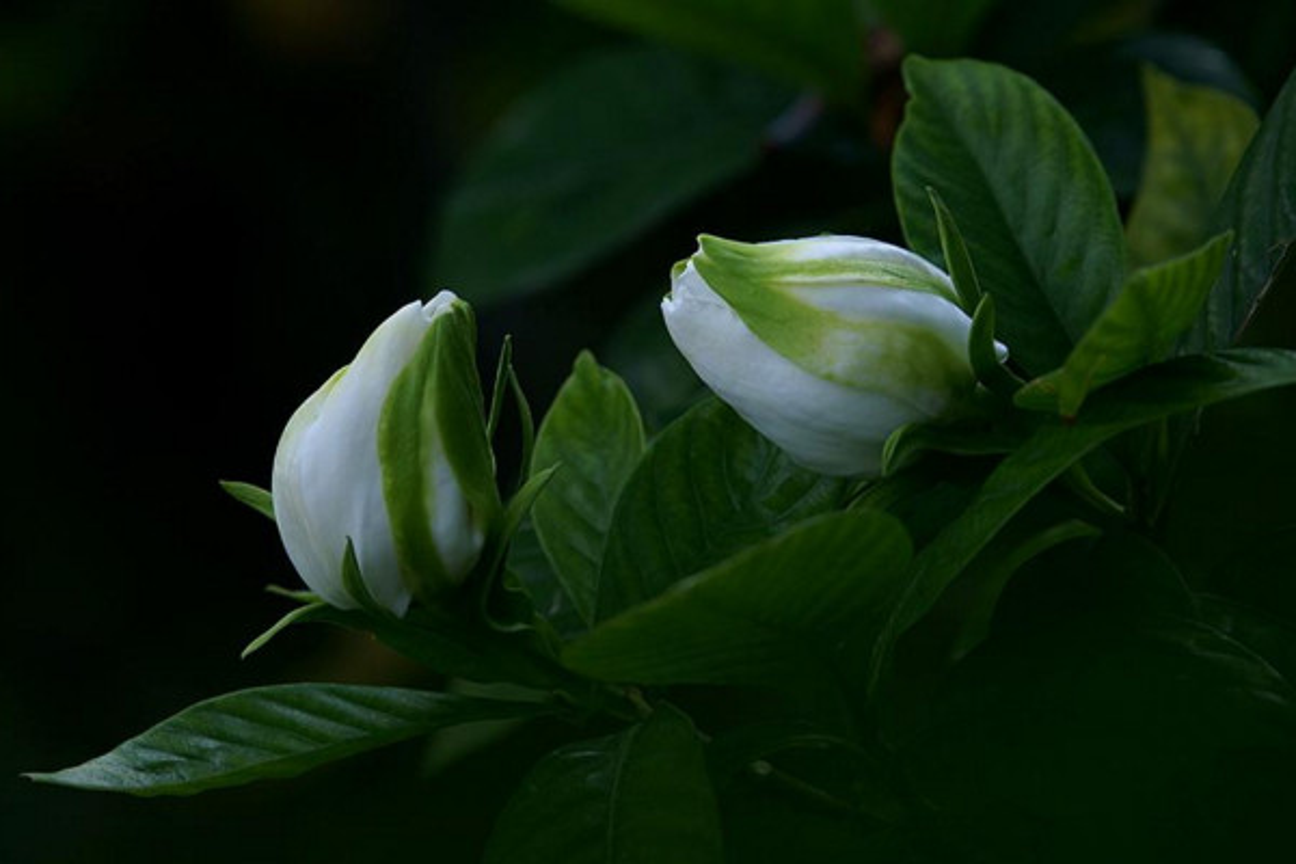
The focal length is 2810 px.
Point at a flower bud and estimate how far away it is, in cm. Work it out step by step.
Location: (821, 342)
Endpoints: (666, 299), (973, 385)
Apparent span = √((973 − 666)² + (385 − 299)²) = 319 px
True span ≈ 3.1 cm
Distance = focal length × true span ÷ apparent span = 2810 × 3.1 ÷ 319 = 27.3 cm
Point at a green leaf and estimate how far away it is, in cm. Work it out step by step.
Location: (273, 737)
Endpoints: (31, 776), (545, 707)
Apparent span = √((545 − 31)² + (776 − 707)²) = 519 px
True span ≈ 5.3 cm
Distance = focal length × true span ÷ apparent span = 2810 × 5.3 ÷ 519 = 28.7 cm
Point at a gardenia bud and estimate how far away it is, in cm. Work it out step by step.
Location: (389, 465)
Endpoints: (351, 608), (441, 292)
Apparent span = √((441 − 351)² + (608 − 292)²) = 329 px
True span ≈ 3.2 cm
Distance = focal length × true span ÷ apparent span = 2810 × 3.2 ÷ 329 = 27.3 cm
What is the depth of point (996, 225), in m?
0.310
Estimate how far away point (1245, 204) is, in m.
0.307
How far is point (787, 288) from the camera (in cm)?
27.0
